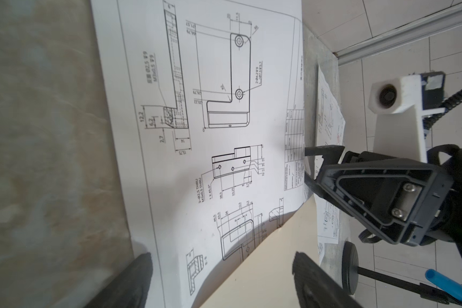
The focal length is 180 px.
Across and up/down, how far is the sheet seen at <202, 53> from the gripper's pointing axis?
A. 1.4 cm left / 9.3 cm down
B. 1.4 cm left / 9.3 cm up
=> B
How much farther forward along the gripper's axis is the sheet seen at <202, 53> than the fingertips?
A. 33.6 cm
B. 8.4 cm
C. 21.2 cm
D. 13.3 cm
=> B
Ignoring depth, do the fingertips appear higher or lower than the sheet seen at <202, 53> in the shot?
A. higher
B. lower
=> B
